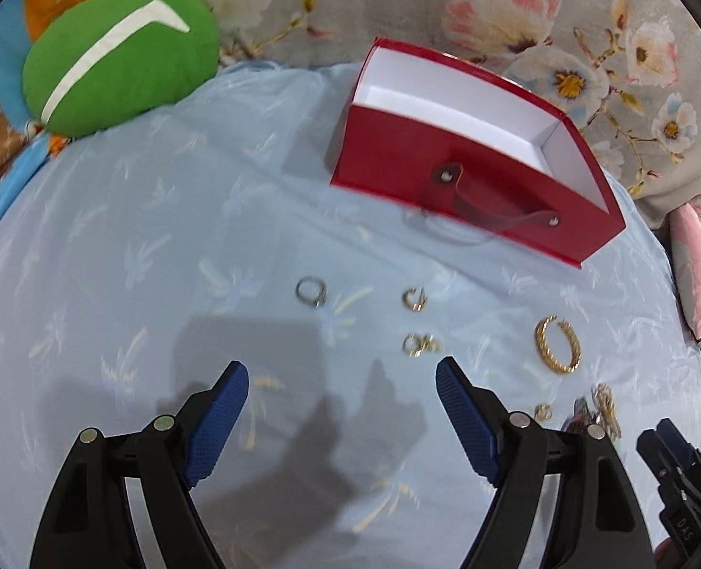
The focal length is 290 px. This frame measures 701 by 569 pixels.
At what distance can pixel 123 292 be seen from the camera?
171 millimetres

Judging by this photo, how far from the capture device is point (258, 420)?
0.493 ft

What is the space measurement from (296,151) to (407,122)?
0.140 meters

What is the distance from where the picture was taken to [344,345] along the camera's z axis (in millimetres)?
187

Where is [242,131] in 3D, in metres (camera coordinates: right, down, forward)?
(-0.127, -0.183, 0.300)

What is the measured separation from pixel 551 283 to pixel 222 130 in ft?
1.359

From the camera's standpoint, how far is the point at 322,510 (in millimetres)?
128

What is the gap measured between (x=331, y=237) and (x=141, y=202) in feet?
0.606

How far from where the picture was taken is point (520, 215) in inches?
10.04

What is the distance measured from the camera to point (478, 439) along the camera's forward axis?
0.074 metres

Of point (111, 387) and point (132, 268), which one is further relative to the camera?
point (132, 268)

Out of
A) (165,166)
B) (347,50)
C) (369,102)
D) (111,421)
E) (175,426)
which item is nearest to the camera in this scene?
(175,426)

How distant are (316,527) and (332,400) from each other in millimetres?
80

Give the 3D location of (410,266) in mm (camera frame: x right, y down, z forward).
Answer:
(48, -14, 230)

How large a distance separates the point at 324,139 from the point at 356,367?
10.20 inches

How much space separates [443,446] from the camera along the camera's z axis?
0.525ft

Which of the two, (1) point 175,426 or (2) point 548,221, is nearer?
(1) point 175,426

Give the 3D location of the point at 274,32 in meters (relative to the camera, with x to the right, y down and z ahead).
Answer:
(-0.126, -0.432, 0.354)

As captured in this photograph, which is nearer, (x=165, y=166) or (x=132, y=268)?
(x=132, y=268)

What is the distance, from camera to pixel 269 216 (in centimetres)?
23.4

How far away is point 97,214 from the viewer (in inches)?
7.91

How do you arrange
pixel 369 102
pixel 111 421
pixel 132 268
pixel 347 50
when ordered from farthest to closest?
pixel 347 50 → pixel 369 102 → pixel 132 268 → pixel 111 421

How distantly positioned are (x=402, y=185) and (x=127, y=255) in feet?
0.821
